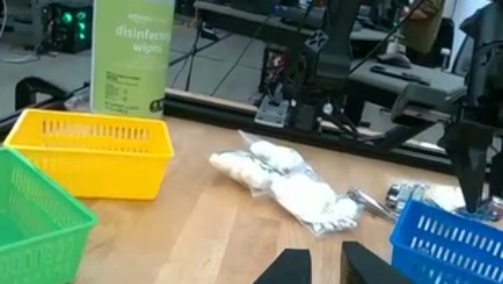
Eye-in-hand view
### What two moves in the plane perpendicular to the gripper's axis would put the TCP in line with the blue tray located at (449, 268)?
right: 12.4 cm, down: 13.4 cm

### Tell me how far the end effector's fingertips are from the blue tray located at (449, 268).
28.2 cm

